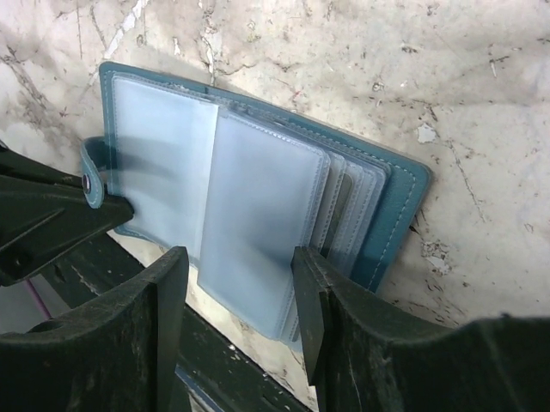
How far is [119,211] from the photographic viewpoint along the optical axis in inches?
8.38

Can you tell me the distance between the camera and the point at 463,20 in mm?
109

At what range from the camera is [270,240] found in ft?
0.518

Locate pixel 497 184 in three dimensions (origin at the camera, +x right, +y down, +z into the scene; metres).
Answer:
(0.067, -0.007, 0.116)

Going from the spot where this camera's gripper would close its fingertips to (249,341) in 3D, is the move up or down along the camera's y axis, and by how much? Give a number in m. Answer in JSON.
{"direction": "down", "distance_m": 0.057}

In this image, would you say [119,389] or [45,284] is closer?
[119,389]

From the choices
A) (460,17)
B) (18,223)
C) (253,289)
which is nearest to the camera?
(460,17)

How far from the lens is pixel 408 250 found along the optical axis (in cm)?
13.8

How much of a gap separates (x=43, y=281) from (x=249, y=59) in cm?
37.5

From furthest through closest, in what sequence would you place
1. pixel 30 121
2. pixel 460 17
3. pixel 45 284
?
pixel 45 284, pixel 30 121, pixel 460 17

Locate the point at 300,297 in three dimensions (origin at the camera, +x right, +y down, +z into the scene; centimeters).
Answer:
(0.9, 3.4, 13.7)

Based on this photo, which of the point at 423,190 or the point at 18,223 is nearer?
the point at 423,190

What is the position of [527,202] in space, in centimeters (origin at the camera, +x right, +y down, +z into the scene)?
(7.4, -0.1, 11.2)

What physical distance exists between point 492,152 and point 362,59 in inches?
2.04

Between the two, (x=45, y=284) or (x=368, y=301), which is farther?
(x=45, y=284)

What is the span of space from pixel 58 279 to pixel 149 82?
0.274m

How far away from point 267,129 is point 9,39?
287 mm

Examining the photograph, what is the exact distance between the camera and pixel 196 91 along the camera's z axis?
176 millimetres

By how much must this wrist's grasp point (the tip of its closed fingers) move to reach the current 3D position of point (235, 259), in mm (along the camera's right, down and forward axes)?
(-5, 6, 25)

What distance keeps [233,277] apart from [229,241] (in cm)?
1.9

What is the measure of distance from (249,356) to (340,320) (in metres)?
0.150

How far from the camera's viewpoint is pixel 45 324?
0.236 feet

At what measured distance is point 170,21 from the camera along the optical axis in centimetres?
18.0

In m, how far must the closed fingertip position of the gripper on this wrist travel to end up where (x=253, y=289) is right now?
0.032

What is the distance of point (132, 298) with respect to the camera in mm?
90

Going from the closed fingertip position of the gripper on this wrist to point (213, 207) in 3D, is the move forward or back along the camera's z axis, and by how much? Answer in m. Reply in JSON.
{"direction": "forward", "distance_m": 0.024}

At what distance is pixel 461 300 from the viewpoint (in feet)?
0.432
